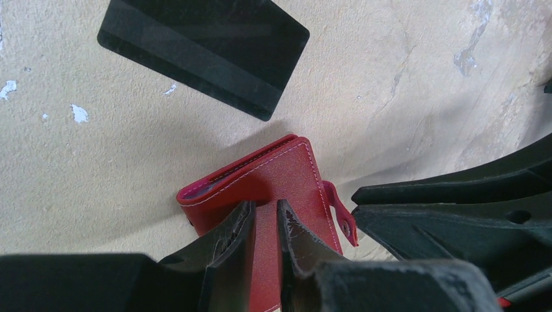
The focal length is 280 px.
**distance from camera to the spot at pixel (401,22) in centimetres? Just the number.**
17.9

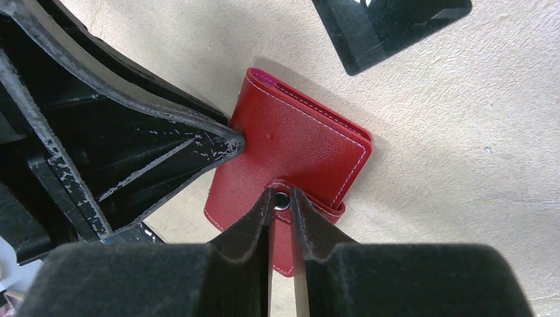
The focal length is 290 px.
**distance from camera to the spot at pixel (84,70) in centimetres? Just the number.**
8.0

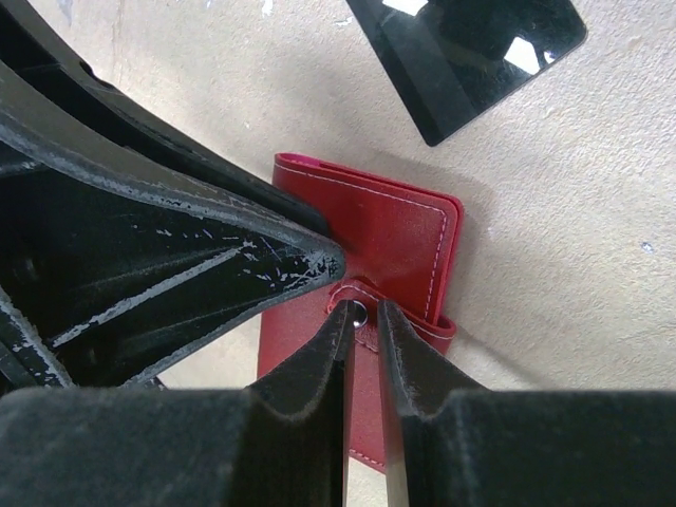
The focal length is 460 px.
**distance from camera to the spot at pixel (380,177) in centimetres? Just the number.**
14.8

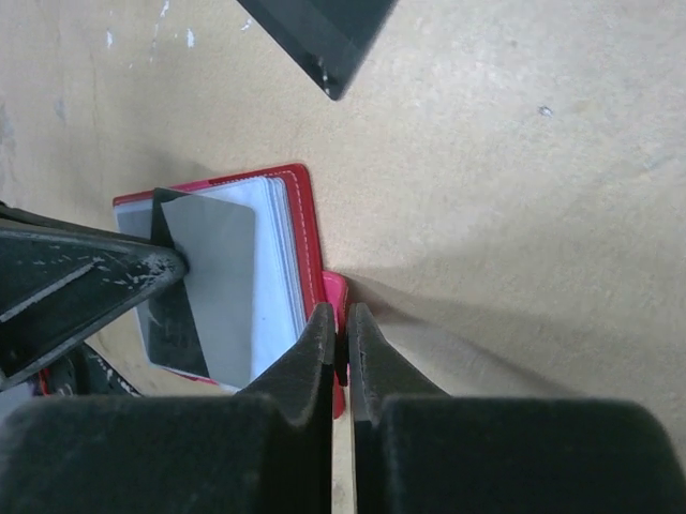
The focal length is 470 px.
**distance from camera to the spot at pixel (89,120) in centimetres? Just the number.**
27.4

